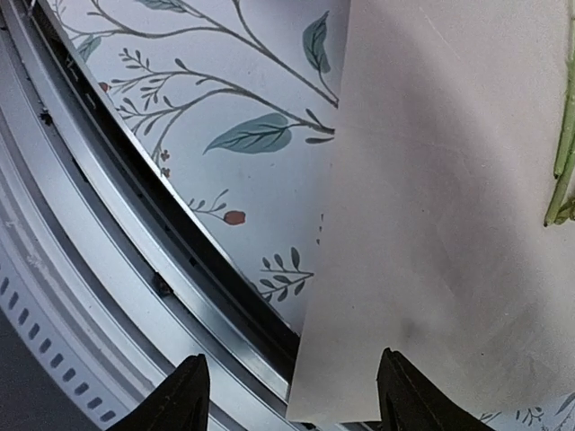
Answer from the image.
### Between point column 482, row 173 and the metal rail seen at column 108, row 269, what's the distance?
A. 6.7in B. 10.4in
A. 6.7in

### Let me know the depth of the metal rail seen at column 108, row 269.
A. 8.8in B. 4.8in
B. 4.8in

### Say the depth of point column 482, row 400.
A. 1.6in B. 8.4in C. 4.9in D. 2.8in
C. 4.9in

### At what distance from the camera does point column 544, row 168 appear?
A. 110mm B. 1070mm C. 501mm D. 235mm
A. 110mm

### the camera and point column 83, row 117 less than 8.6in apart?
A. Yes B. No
A. Yes

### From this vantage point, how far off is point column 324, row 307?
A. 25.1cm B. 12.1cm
B. 12.1cm

